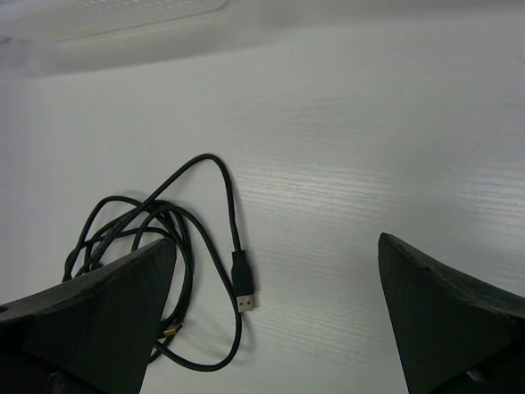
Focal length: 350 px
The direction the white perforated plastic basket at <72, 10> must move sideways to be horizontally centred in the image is right.
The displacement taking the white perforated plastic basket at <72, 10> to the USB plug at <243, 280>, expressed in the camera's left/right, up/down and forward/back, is 133 mm right, 212 mm down and 7 mm forward.
